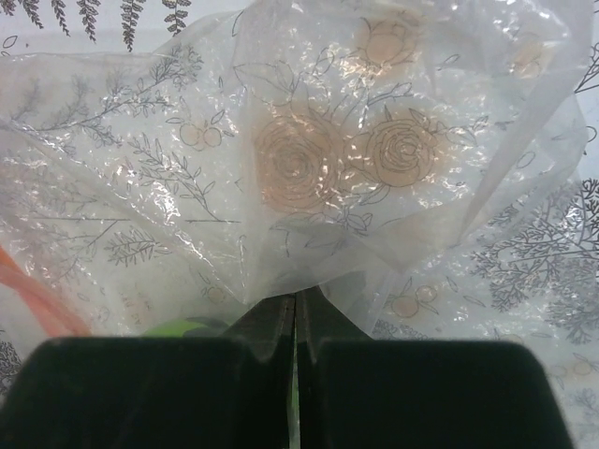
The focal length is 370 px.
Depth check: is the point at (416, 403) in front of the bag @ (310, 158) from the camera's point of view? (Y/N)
Y

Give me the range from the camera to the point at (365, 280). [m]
0.161 meters

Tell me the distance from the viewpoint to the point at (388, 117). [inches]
5.4 inches

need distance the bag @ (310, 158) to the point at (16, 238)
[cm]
16.8 centimeters

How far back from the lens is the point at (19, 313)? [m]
0.214 meters

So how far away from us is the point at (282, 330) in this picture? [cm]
8.4 centimeters

